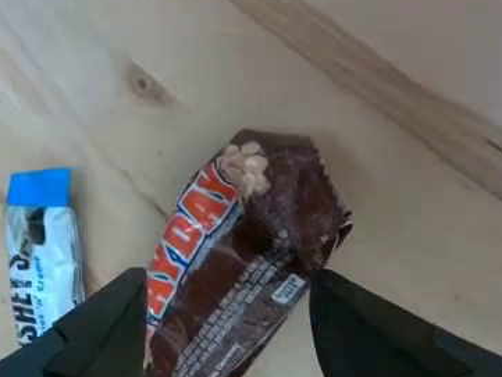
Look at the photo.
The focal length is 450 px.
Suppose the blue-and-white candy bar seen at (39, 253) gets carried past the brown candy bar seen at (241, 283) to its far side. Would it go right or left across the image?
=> Right
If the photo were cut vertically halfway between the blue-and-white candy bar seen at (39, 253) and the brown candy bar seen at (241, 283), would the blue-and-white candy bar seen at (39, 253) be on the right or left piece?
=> Left
